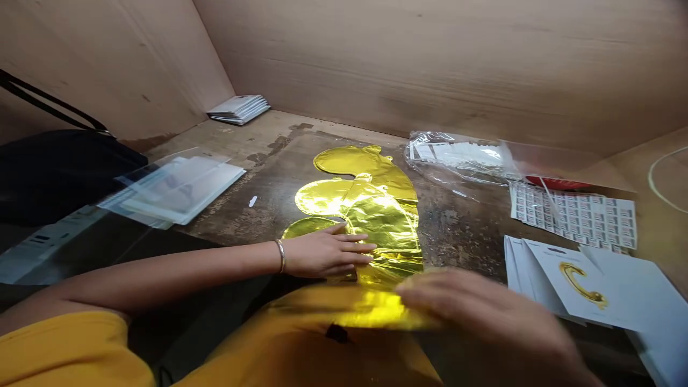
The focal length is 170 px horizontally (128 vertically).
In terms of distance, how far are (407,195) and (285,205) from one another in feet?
0.917

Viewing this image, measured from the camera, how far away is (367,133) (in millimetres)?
586

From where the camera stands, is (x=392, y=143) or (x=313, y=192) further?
(x=392, y=143)

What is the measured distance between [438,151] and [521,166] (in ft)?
0.790

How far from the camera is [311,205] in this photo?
37.7cm

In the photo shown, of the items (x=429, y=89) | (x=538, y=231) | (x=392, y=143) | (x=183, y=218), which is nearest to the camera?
(x=183, y=218)

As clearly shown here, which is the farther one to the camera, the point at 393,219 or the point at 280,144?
the point at 280,144

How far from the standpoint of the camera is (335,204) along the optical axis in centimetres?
37.8

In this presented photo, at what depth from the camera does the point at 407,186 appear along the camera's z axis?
41.4 cm

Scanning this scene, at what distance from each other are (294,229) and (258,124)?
0.496 m

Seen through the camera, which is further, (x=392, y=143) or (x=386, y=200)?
(x=392, y=143)

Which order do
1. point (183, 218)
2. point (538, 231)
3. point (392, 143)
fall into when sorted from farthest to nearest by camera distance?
1. point (392, 143)
2. point (538, 231)
3. point (183, 218)

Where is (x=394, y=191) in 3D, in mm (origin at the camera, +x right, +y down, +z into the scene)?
(136, -7, 401)

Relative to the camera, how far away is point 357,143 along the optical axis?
52.6cm

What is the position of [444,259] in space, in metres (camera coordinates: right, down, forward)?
(0.208, 0.167, 0.326)

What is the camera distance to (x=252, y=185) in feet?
1.320

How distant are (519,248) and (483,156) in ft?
1.038

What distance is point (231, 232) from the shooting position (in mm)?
329

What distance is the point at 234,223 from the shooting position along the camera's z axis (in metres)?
0.339

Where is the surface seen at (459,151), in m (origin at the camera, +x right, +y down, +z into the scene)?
(0.371, -0.170, 0.514)

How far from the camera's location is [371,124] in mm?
581

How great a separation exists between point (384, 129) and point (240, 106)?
47.2cm

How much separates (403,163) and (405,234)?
27.6cm
